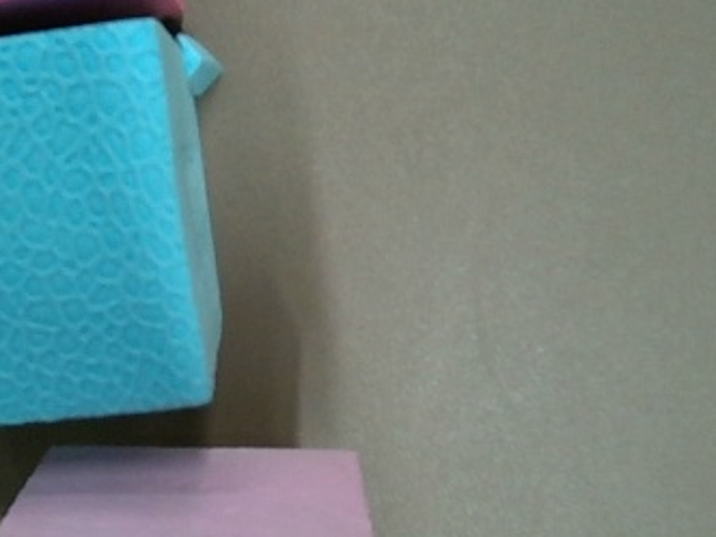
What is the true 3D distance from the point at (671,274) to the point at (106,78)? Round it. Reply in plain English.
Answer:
The Euclidean distance from the point at (671,274) to the point at (106,78) measures 14cm.
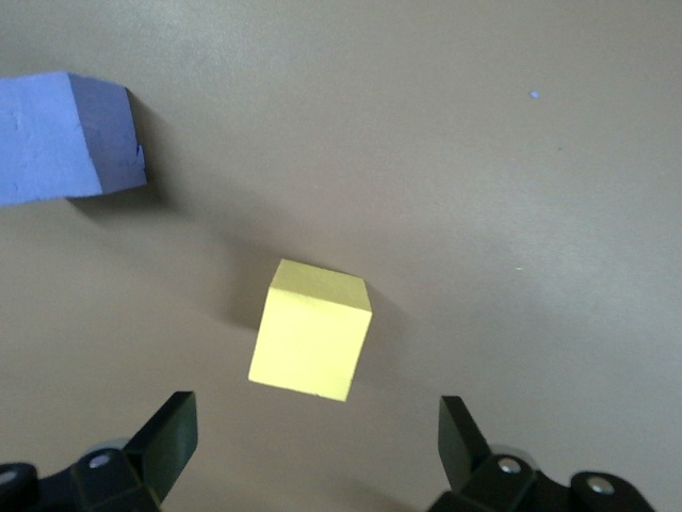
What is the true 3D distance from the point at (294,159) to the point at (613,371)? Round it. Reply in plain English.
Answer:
The Euclidean distance from the point at (294,159) to the point at (613,371) measures 29cm.
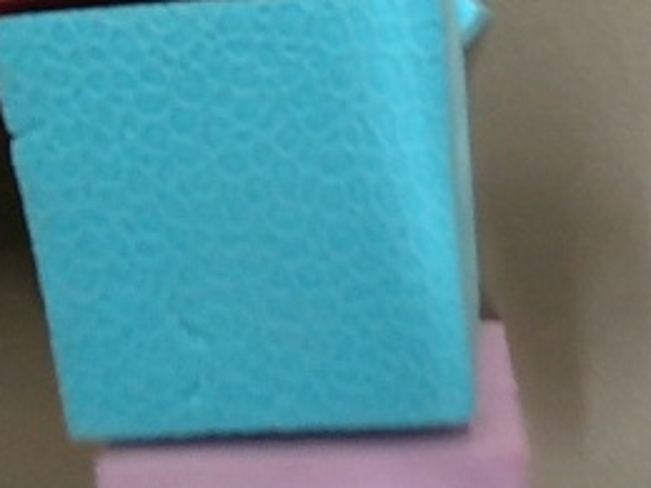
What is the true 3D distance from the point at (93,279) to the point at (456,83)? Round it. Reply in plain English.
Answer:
The Euclidean distance from the point at (93,279) to the point at (456,83) measures 6cm.
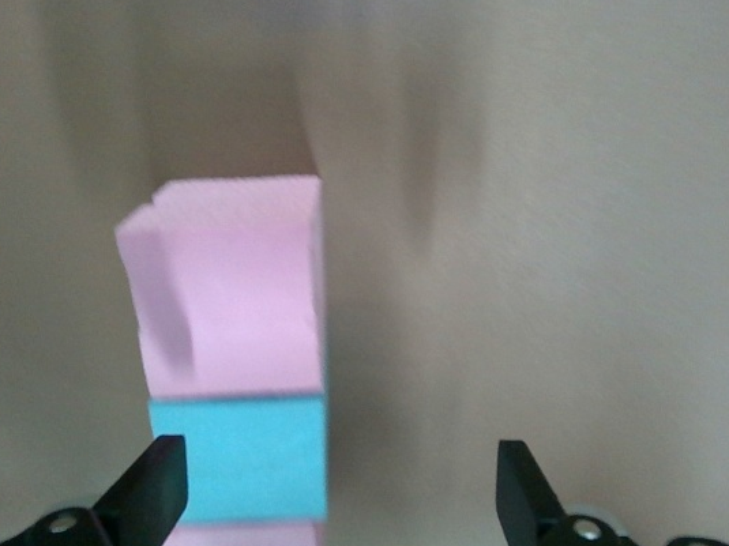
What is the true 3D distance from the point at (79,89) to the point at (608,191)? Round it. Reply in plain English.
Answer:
The Euclidean distance from the point at (79,89) to the point at (608,191) measures 21cm.
